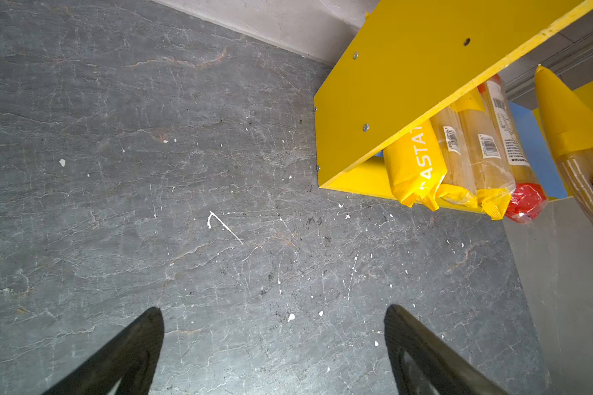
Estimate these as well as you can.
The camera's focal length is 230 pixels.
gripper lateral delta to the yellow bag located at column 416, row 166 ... right: 17.1 centimetres
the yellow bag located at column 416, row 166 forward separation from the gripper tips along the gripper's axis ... 19.1 centimetres
